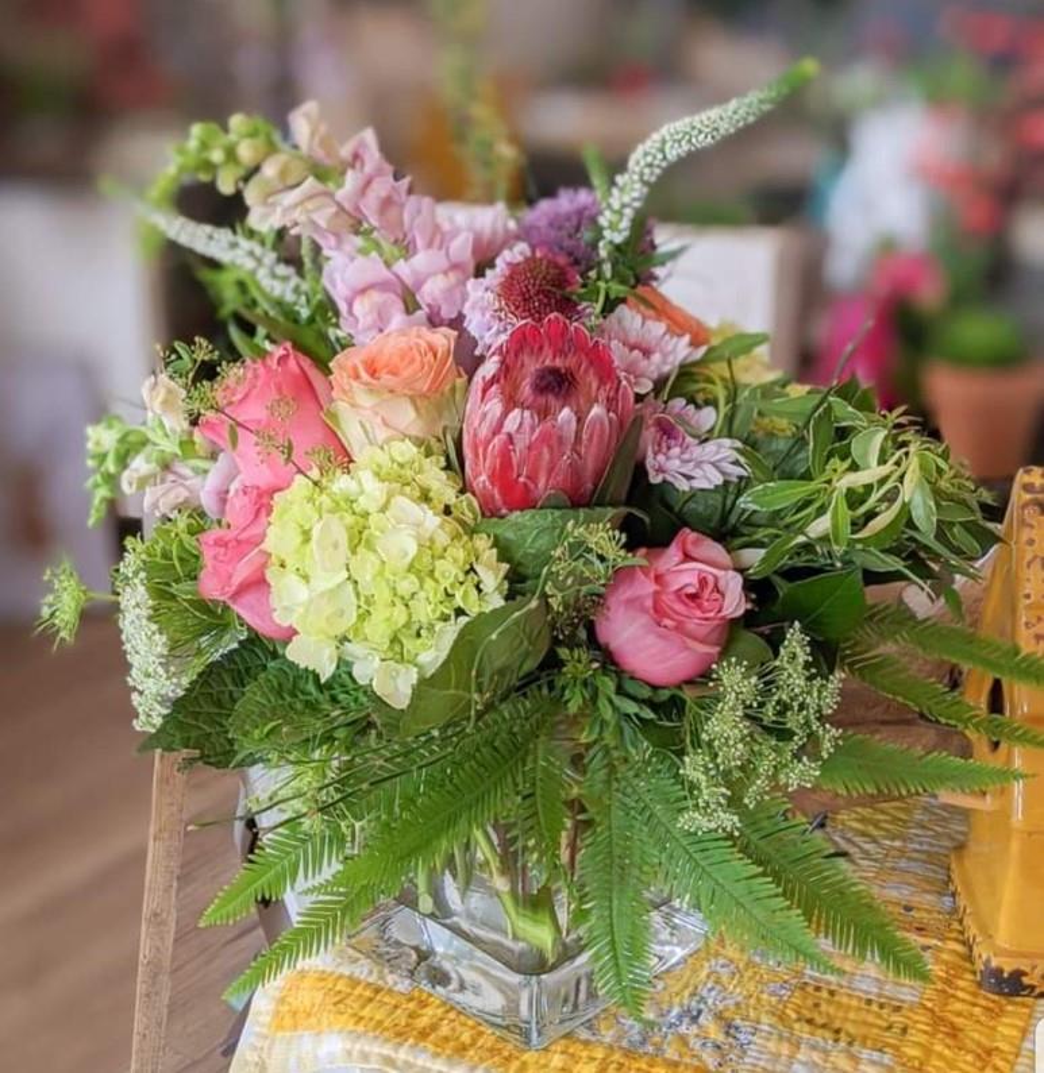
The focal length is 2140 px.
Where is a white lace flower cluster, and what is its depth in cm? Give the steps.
Location: (680, 149)
Opposite edges: (598, 219), (809, 60)
Apparent size = sqrt((809 - 598)**2 + (219 - 60)**2) = 264 px
Actual size ~ 13.7 cm
Depth = focal length * actual size / apparent size = 2140 * 13.7 / 264 = 111.1 cm
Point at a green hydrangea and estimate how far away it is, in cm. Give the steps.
Location: (378, 567)
Opposite edges: (359, 680), (400, 440)
Apparent size = sqrt((400 - 359)**2 + (680 - 440)**2) = 243 px
Actual size ~ 10.6 cm
Depth = focal length * actual size / apparent size = 2140 * 10.6 / 243 = 93.3 cm
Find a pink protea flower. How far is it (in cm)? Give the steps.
Location: (544, 419)
Opposite edges: (496, 513), (585, 329)
Apparent size = sqrt((585 - 496)**2 + (513 - 329)**2) = 204 px
Actual size ~ 9.0 cm
Depth = focal length * actual size / apparent size = 2140 * 9.0 / 204 = 94.4 cm
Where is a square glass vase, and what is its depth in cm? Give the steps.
Location: (503, 961)
Opposite edges: (351, 940), (678, 964)
Apparent size = sqrt((678 - 351)**2 + (964 - 940)**2) = 328 px
Actual size ~ 16.1 cm
Depth = focal length * actual size / apparent size = 2140 * 16.1 / 328 = 105.0 cm
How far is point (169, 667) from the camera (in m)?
1.00
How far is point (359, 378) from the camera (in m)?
0.97
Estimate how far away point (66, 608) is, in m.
1.02
